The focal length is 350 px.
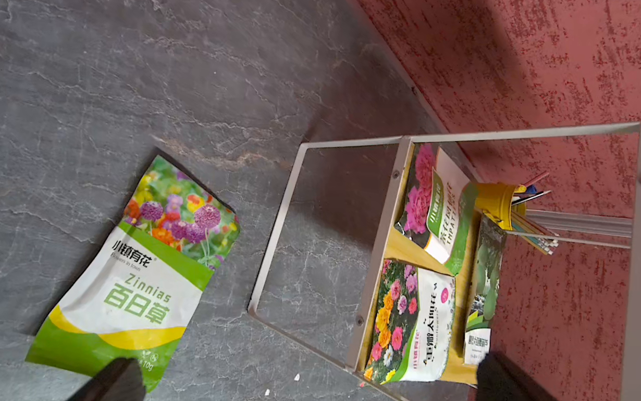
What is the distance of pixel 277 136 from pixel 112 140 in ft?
0.596

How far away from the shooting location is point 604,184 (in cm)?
75.6

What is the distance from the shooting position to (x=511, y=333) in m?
0.934

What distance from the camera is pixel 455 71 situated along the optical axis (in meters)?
0.606

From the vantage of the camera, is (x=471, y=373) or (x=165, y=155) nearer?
(x=165, y=155)

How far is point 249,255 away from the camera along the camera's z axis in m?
0.411

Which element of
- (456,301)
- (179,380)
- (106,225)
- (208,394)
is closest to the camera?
(106,225)

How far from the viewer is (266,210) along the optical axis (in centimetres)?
42.2

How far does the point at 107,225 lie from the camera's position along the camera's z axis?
301mm

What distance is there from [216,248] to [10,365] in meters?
0.176

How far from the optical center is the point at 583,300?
2.851ft

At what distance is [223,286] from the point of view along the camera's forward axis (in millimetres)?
389

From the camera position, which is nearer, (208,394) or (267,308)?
(208,394)

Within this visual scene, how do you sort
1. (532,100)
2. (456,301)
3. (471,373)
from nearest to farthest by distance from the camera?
(456,301), (471,373), (532,100)

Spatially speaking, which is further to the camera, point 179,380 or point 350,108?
point 350,108

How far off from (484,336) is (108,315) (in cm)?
45.2

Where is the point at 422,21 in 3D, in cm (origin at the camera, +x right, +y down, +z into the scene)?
(15.8, -26.1, 53.3)

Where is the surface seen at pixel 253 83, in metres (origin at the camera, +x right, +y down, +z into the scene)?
(-0.078, -0.127, 0.393)

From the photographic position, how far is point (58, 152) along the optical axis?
27.0 centimetres

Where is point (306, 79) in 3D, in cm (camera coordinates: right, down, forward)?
(-1.9, -14.9, 45.0)

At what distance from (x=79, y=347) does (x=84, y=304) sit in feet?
0.107

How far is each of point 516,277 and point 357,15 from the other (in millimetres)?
795

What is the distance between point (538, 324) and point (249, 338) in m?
0.797
